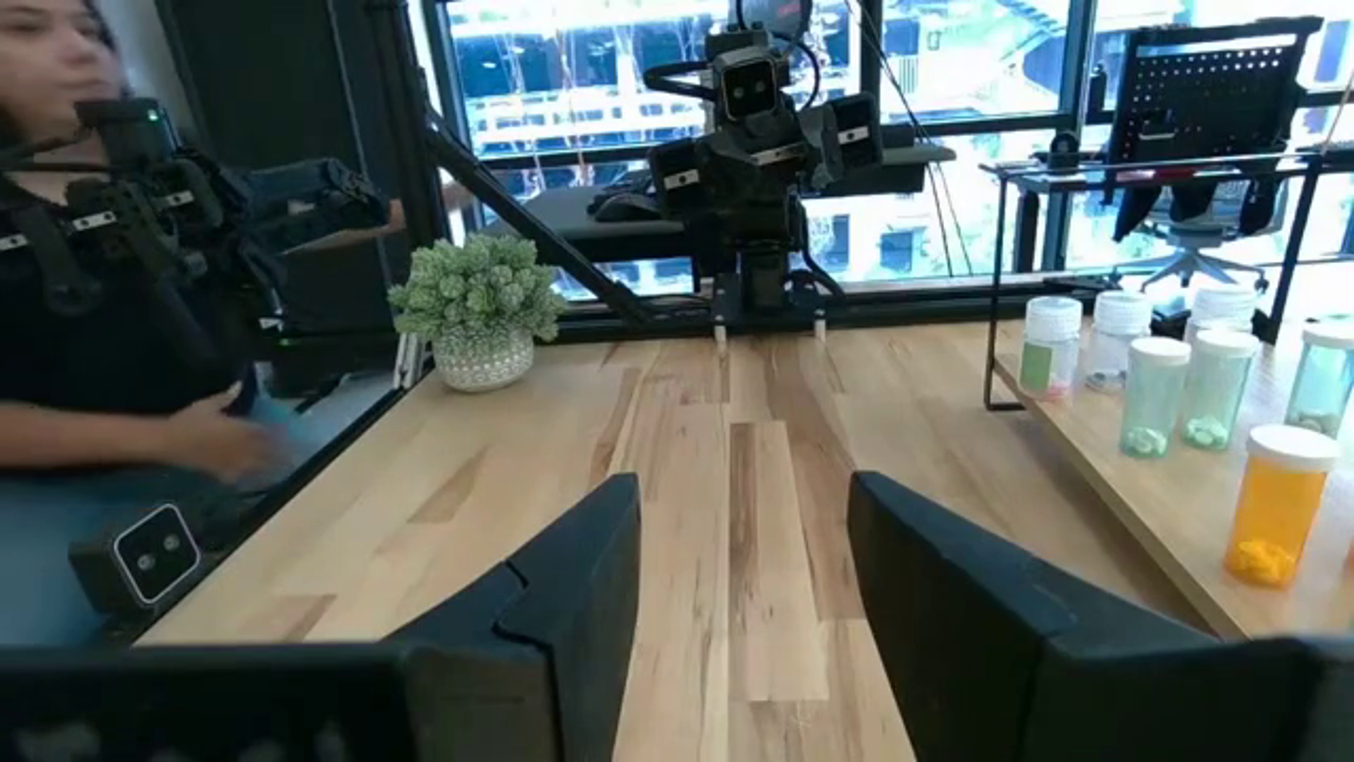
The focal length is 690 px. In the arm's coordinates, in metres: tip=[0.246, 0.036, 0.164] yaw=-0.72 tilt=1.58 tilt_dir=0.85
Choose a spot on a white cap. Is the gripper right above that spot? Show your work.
White cap: at (1295, 447)
Going straight down, the gripper lands: below the image
Offset right in the image ~ 0.211 m
Offset up in the image ~ 0.133 m
Image right, in the arm's axes = (cos(yaw), sin(yaw)) = (cos(-0.72), sin(-0.72)) = (0.752, -0.659)
Image up, in the arm's axes = (-sin(yaw), cos(yaw)) = (0.659, 0.752)
Move = offset right * image right + offset up * image up = 0.211 * (0.752, -0.659) + 0.133 * (0.659, 0.752) = (0.246, -0.039) m
New position = tip + move = (0.246, 0.036) + (0.246, -0.039) = (0.492, -0.003) m
Distance to move = sqrt(0.246**2 + (-0.039)**2) = 0.249 m
Lined up (within 0.02 m)? 0.249 >= 0.02, so no
